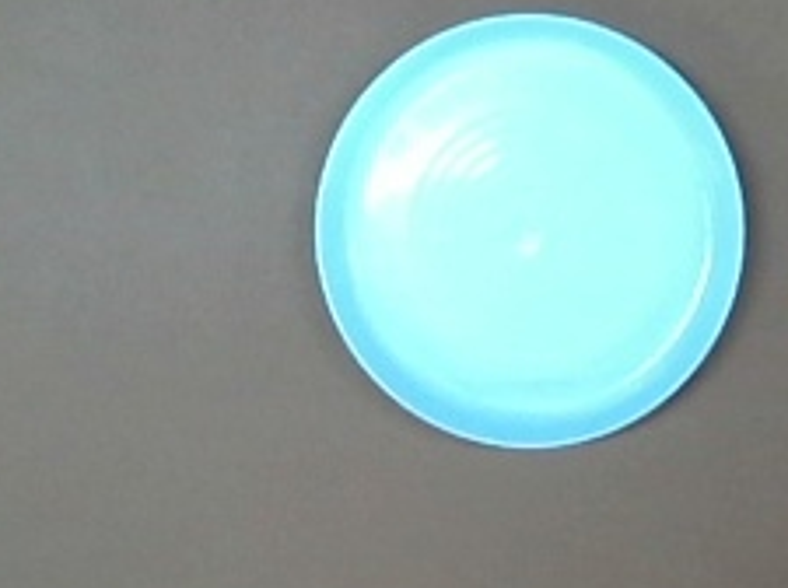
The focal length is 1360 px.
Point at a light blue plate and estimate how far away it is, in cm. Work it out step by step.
Location: (534, 208)
Edge pixels: (530, 15), (530, 446)
Apparent size = 446 - 15 = 431 px
Actual size ≈ 18.5 cm
Distance = focal length × actual size / apparent size = 1360 × 18.5 / 431 = 58.4 cm
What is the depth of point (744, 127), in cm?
59.0
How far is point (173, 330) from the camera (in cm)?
61.7
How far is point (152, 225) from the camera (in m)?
0.61
